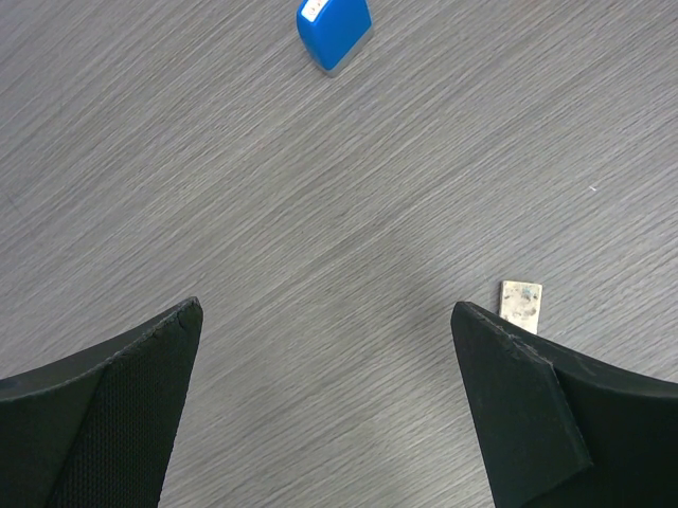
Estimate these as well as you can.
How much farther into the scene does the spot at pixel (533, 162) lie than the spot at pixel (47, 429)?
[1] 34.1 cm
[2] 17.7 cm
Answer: [2] 17.7 cm
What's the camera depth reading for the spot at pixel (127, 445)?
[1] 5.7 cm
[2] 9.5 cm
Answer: [2] 9.5 cm
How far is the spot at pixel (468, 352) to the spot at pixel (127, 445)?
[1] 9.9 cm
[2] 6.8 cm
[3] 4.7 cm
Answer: [1] 9.9 cm
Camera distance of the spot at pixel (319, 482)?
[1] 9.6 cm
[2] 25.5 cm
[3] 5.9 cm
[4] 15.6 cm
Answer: [2] 25.5 cm
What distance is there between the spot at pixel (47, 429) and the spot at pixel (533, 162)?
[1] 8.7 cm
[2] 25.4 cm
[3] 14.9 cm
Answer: [2] 25.4 cm
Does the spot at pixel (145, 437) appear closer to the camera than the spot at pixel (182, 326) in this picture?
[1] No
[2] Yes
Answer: [2] Yes
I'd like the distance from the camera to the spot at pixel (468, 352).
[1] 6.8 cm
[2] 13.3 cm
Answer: [2] 13.3 cm
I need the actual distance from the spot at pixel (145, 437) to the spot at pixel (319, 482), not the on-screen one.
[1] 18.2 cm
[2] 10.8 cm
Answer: [1] 18.2 cm
